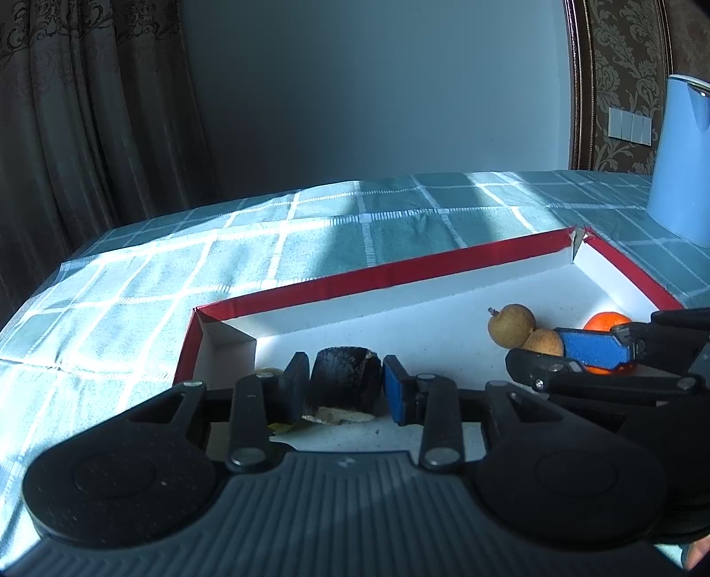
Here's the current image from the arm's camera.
[request] Where in the image can you see a small round tan fruit?
[reply] (543, 342)
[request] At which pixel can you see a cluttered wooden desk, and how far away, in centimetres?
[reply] Not in this picture.
[request] How much further from the lens than the orange mandarin at (605, 321) is the point at (207, 364) in centimetres?
[reply] 4.4
